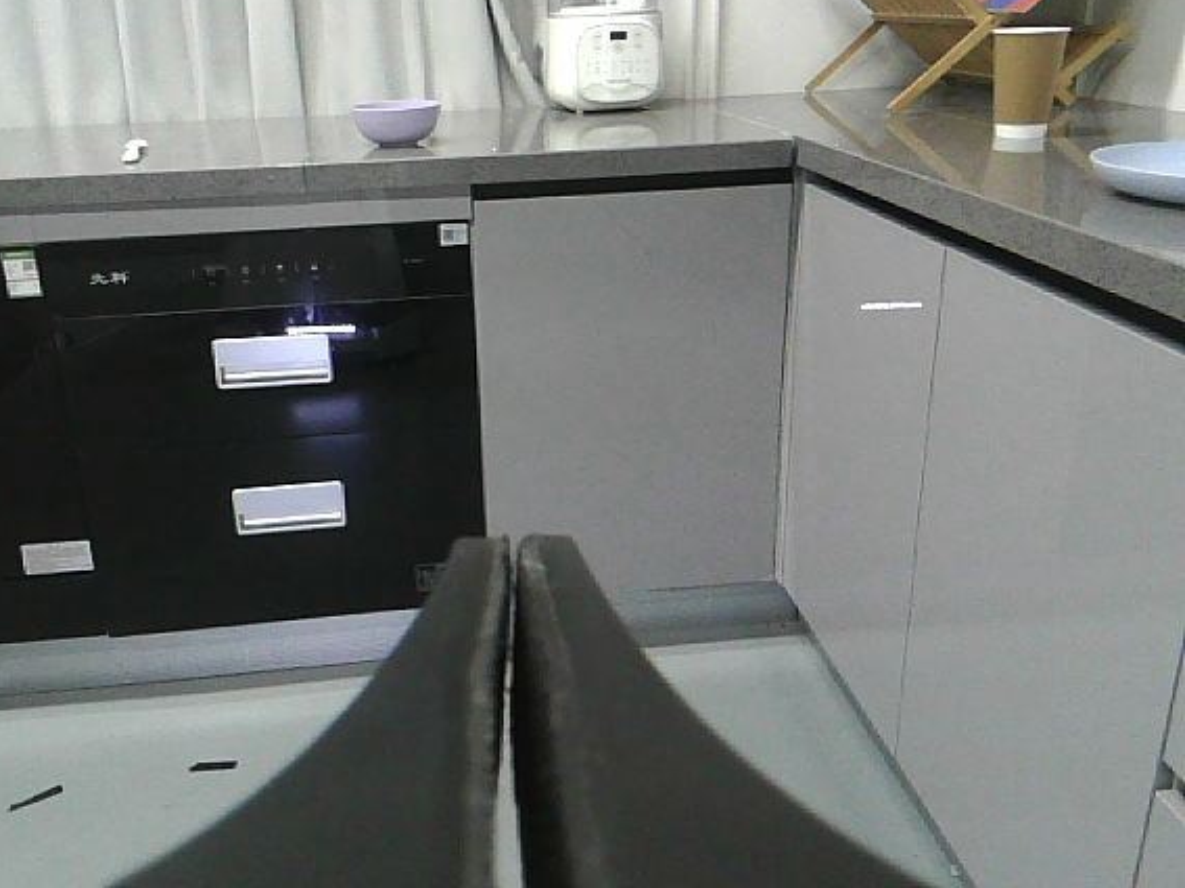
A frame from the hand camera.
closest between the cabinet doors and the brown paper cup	The brown paper cup
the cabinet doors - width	1.5 feet
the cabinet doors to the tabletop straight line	1.2 feet
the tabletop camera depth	5.0 feet
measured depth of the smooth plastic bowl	4.9 feet
